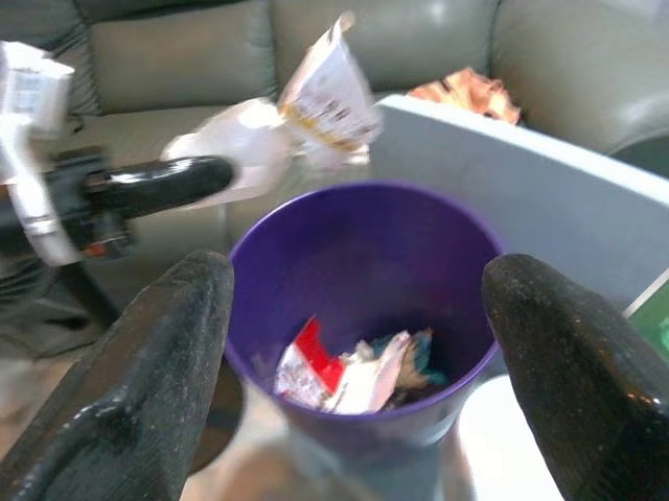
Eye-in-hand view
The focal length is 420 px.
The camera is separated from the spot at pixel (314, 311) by 60.6 centimetres.
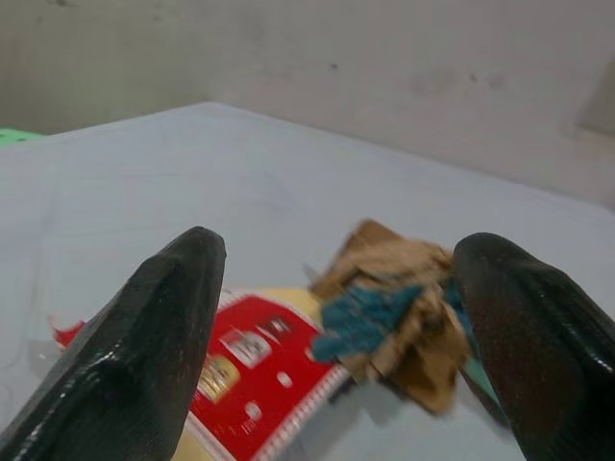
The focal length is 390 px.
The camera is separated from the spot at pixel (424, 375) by 22.1 centimetres.
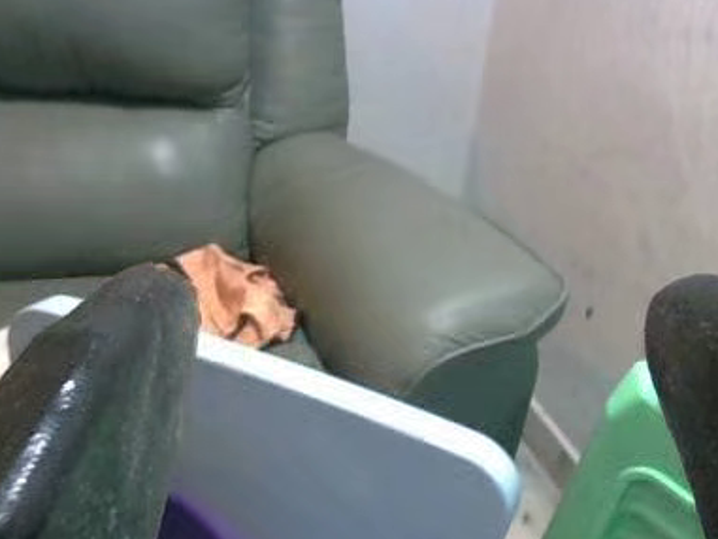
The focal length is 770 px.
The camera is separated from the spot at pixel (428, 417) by 46.6 centimetres.
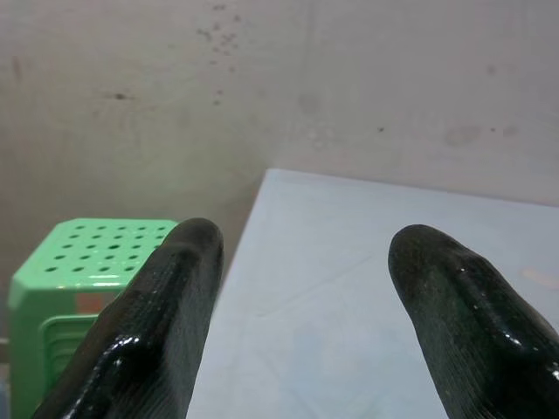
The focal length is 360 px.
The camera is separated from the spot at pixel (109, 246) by 66.3 centimetres.
